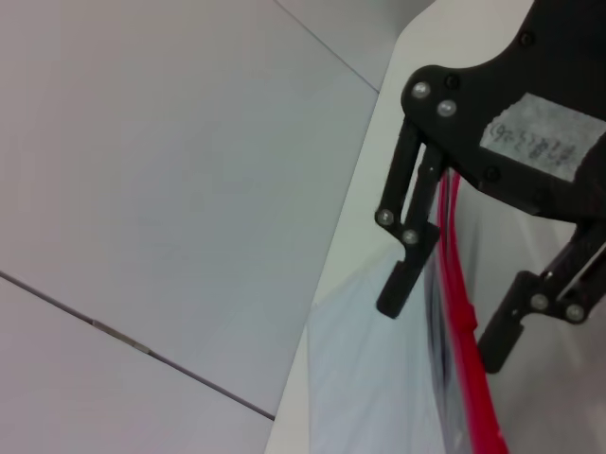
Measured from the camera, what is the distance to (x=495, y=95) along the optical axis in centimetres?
15.6

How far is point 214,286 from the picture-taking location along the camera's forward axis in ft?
1.50

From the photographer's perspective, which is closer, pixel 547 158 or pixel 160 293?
pixel 547 158

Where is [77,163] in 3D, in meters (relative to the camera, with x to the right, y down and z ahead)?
(-0.157, -0.048, 0.417)

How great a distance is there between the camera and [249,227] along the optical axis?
1.627ft

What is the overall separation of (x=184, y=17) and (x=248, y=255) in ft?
0.72

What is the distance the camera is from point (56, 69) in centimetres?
42.6

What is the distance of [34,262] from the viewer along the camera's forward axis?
38.1 cm

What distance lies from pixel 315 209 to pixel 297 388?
0.17 metres

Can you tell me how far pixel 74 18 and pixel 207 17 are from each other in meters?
0.13

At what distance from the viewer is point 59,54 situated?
43.0 cm

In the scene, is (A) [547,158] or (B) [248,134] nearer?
(A) [547,158]

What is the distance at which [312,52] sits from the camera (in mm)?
610

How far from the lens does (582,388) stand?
250 mm

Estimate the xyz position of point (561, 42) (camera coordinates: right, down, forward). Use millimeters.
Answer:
(67, -48, 147)

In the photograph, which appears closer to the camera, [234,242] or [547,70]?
[547,70]

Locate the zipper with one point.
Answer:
(469, 379)

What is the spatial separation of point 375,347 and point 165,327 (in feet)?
0.50
